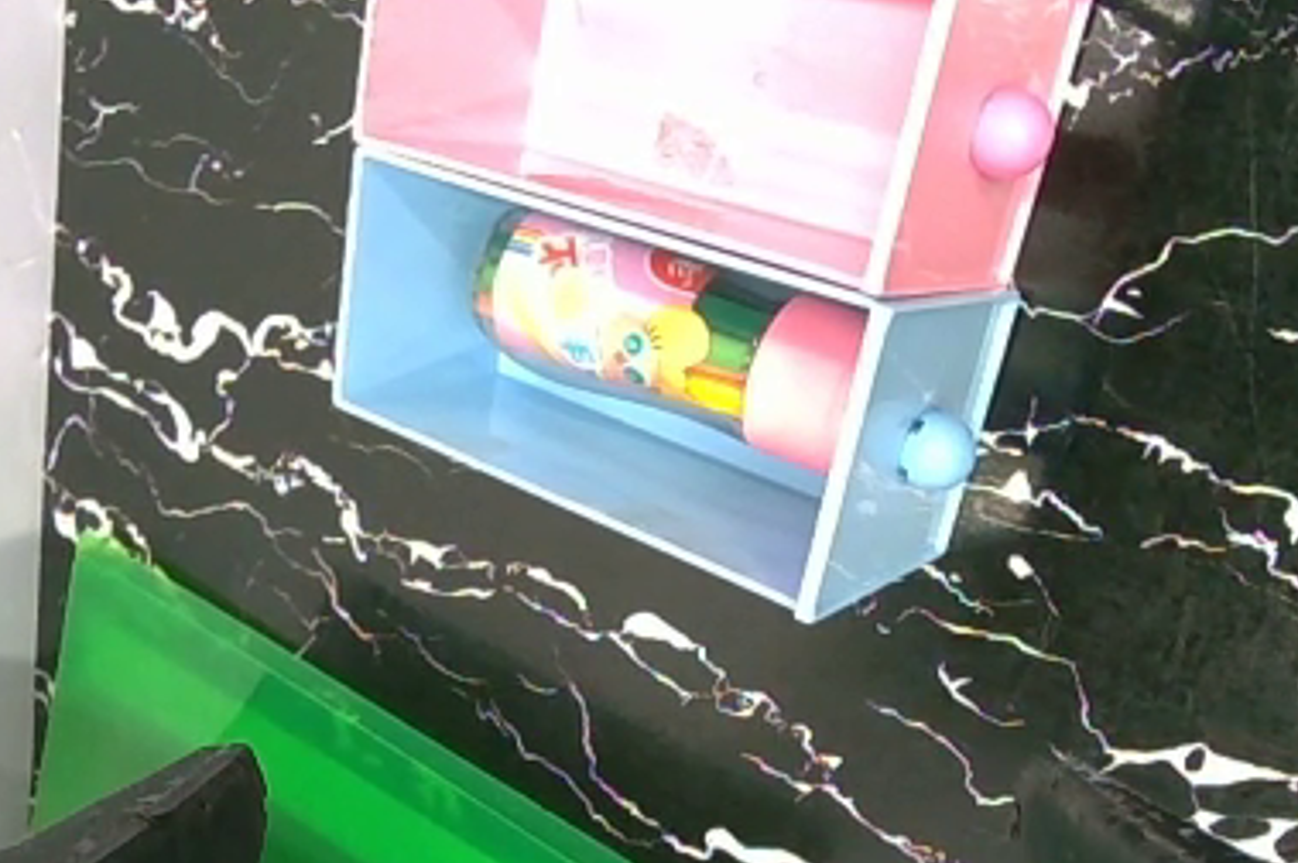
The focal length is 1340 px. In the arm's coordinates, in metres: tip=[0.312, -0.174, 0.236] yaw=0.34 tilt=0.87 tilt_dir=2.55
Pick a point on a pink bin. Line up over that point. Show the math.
Pink bin: at (813, 87)
Spot straight below the gripper: (1169, 535)
Gap right in the image ≈ -0.101 m
Gap up in the image ≈ 0.112 m
Image right, in the arm's axes = (cos(yaw), sin(yaw)) = (cos(0.34), sin(0.34)) = (0.943, 0.333)
Image up, in the arm's axes = (-sin(yaw), cos(yaw)) = (-0.333, 0.943)
Move = gap right * image right + gap up * image up = -0.101 * (0.943, 0.333) + 0.112 * (-0.333, 0.943) = (-0.133, 0.072) m
New position = tip + move = (0.312, -0.174) + (-0.133, 0.072) = (0.179, -0.102) m
Distance to move = sqrt((-0.133)^2 + 0.072^2) = 0.151 m
Lined up before the move (within 0.02 m)? 0.151 >= 0.02, so no
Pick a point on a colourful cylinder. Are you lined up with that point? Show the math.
Colourful cylinder: at (638, 320)
Spot straight below the gripper: (1169, 535)
Gap right in the image ≈ -0.131 m
Gap up in the image ≈ 0.050 m
Image right, in the arm's axes = (cos(yaw), sin(yaw)) = (cos(0.34), sin(0.34)) = (0.943, 0.333)
Image up, in the arm's axes = (-sin(yaw), cos(yaw)) = (-0.333, 0.943)
Move = gap right * image right + gap up * image up = -0.131 * (0.943, 0.333) + 0.050 * (-0.333, 0.943) = (-0.140, 0.004) m
New position = tip + move = (0.312, -0.174) + (-0.140, 0.004) = (0.172, -0.170) m
Distance to move = sqrt((-0.140)^2 + 0.004^2) = 0.140 m
Lined up (within 0.02 m)? 0.140 >= 0.02, so no
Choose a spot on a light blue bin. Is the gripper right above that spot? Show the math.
Light blue bin: at (782, 532)
Spot straight below the gripper: (1169, 535)
Gap right in the image ≈ -0.089 m
Gap up in the image ≈ -0.003 m
Image right, in the arm's axes = (cos(yaw), sin(yaw)) = (cos(0.34), sin(0.34)) = (0.943, 0.333)
Image up, in the arm's axes = (-sin(yaw), cos(yaw)) = (-0.333, 0.943)
Move = gap right * image right + gap up * image up = -0.089 * (0.943, 0.333) + (-0.003) * (-0.333, 0.943) = (-0.083, -0.032) m
New position = tip + move = (0.312, -0.174) + (-0.083, -0.032) = (0.229, -0.206) m
Distance to move = sqrt((-0.083)^2 + (-0.032)^2) = 0.089 m
Lined up (within 0.02 m)? 0.089 >= 0.02, so no
